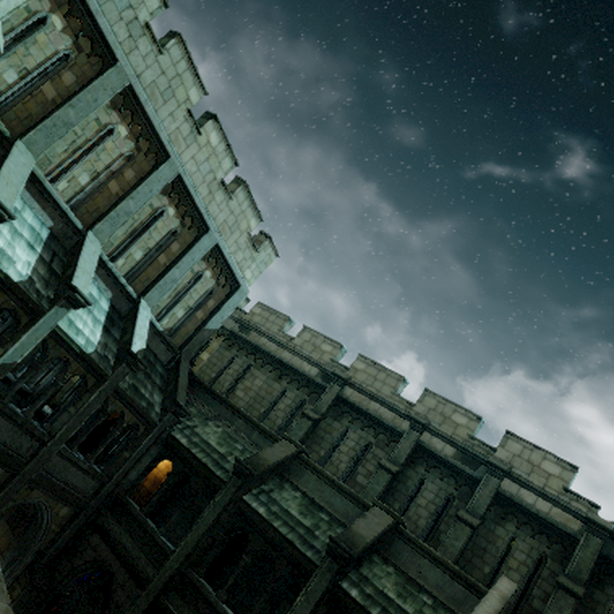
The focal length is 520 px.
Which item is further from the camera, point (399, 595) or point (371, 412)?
point (371, 412)

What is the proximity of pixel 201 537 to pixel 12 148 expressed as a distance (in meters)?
11.7

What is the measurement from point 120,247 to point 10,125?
4806mm

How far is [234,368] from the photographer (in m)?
24.2

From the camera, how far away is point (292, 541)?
587 inches

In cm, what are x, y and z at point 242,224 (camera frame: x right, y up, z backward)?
(-247, 305, -1865)

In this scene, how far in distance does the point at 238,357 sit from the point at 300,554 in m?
11.1

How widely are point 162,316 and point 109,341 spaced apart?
9.52ft

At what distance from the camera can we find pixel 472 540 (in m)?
18.3

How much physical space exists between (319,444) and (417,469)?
11.9 ft

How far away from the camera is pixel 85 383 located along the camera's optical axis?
14562 mm

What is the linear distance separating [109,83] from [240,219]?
7091 millimetres

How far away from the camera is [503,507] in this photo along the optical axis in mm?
18585

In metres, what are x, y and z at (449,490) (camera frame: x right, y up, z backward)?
(4.59, -6.10, -19.27)

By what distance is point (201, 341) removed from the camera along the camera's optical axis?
19.3 meters

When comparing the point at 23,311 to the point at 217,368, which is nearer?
the point at 23,311

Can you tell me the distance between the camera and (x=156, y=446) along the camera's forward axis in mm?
17301

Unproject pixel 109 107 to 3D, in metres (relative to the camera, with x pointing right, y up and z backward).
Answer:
(-5.39, 5.41, -12.99)

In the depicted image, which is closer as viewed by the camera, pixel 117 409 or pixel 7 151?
pixel 7 151

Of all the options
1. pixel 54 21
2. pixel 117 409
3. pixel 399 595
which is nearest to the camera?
pixel 54 21

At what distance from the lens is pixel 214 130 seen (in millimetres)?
15919

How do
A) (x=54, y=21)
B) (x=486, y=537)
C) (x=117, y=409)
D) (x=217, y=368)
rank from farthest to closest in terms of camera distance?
(x=217, y=368) > (x=486, y=537) > (x=117, y=409) > (x=54, y=21)

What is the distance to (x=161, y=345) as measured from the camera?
18.0 meters
